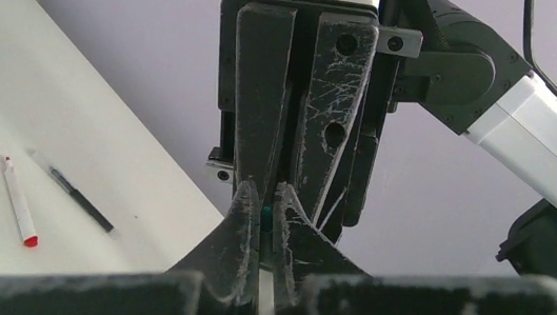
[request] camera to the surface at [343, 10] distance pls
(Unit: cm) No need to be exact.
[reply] About 16 cm.
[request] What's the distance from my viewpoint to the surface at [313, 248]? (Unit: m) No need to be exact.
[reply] 0.09 m, roughly.
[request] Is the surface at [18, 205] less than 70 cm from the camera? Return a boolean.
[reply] True
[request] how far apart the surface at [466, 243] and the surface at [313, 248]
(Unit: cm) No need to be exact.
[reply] 74 cm or so.
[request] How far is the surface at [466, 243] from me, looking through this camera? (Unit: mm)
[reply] That's 753 mm.
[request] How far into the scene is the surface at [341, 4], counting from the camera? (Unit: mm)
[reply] About 172 mm from the camera.
